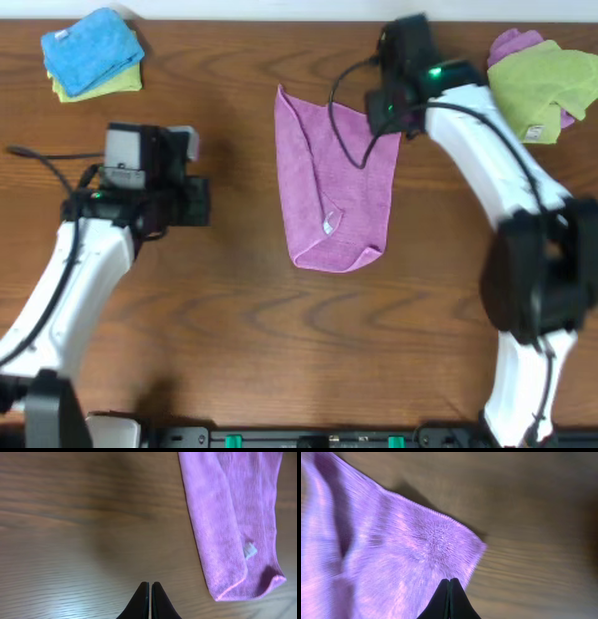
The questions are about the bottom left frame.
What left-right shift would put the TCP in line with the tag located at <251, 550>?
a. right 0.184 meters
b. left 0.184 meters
a.
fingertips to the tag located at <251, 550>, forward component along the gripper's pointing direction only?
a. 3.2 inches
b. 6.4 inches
b.
